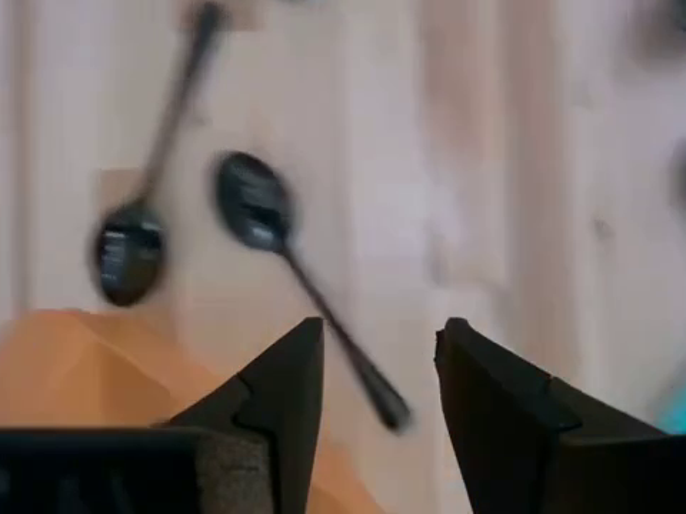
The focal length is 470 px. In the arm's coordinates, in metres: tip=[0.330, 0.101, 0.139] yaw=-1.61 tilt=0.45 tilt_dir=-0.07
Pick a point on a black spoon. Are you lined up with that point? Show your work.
Black spoon: pixel (280, 243)
Where the gripper would land: (352, 319)
Offset right in the picture ≈ -0.039 m
Offset up in the picture ≈ 0.041 m
Picture right, in the arm's axes = (cos(yaw), sin(yaw)) = (cos(-1.61), sin(-1.61)) = (-0.039, -0.999)
Picture up, in the arm's axes = (-sin(yaw), cos(yaw)) = (0.999, -0.039)
Move = offset right · picture right + offset up · picture up = -0.039 · (-0.039, -0.999) + 0.041 · (0.999, -0.039) = (0.042, 0.037) m
Goal = tip + move = (0.330, 0.101) + (0.042, 0.037) = (0.372, 0.138) m
Distance to move = √(0.042² + 0.037²) = 0.056 m
Lined up (within 0.02 m)? 0.056 ≥ 0.02, so no
